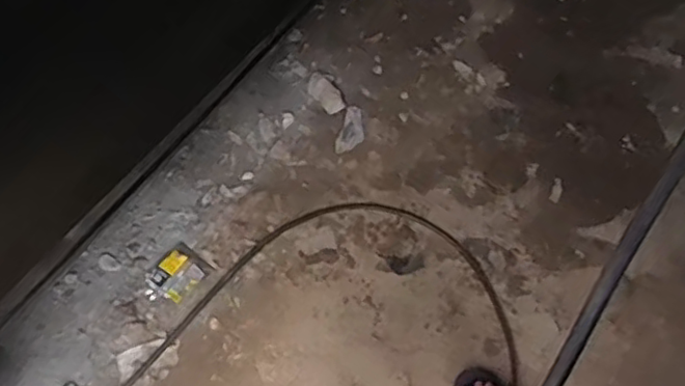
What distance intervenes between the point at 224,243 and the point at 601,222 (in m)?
0.975

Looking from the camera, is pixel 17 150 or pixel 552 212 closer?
pixel 17 150

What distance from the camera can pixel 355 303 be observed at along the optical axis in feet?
5.226

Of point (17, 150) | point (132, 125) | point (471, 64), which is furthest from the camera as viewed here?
point (471, 64)

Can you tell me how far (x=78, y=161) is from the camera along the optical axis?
5.326 feet

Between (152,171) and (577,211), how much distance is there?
1.119 meters

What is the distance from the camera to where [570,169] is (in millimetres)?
1835

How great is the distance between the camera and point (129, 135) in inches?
66.36

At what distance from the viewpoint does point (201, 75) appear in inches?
70.65

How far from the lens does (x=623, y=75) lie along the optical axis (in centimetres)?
195.8

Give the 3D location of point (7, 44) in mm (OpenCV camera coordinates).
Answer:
(-739, -329, 1481)

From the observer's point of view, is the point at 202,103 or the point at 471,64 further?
the point at 471,64

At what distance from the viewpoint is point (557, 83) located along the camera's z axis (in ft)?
6.369

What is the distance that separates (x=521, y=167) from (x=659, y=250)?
433 mm

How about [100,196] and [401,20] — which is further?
[401,20]

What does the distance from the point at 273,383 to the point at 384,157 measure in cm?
66.4

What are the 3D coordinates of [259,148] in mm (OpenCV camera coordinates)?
(-218, -116, 1767)

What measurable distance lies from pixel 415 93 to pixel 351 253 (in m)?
0.525

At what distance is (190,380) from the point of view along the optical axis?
4.876 feet

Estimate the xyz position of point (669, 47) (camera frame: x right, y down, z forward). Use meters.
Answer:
(1.033, -0.460, 2.114)

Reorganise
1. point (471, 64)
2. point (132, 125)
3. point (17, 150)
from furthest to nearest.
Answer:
point (471, 64)
point (132, 125)
point (17, 150)

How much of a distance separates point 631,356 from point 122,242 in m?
1.254

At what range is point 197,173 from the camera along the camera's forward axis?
5.666 feet
